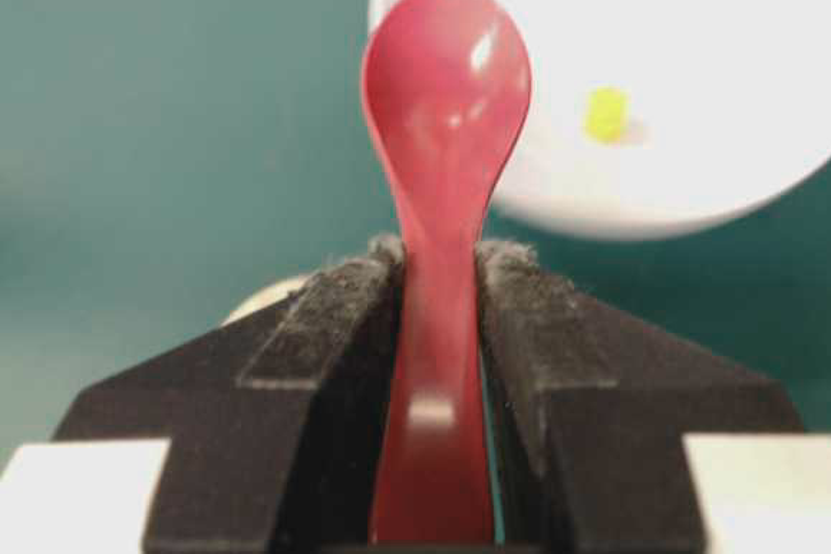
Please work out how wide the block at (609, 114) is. About 1.4 centimetres, judging by the image.
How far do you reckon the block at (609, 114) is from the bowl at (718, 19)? About 5.8 centimetres, straight-line.
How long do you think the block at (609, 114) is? My estimate is 1.9 centimetres.
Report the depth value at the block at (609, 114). It's roughly 31.5 centimetres from the lens.
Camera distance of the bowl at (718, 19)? The camera is 33.3 centimetres from the bowl at (718, 19).
